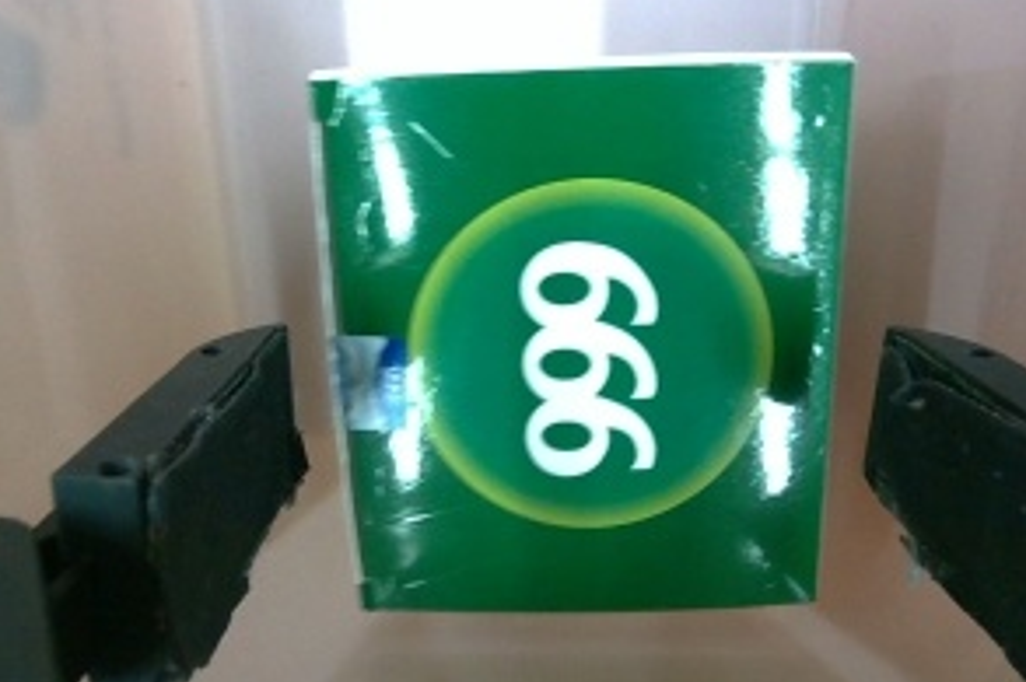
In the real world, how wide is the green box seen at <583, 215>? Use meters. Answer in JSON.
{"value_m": 0.075}
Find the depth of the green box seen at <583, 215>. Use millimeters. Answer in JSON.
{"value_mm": 113}
